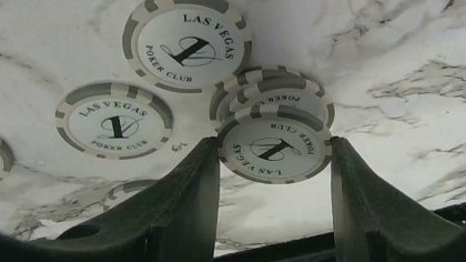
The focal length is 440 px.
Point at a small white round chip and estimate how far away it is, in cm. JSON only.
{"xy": [109, 121], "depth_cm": 16.0}
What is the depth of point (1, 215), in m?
0.19
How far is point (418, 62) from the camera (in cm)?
16.4
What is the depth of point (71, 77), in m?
0.14
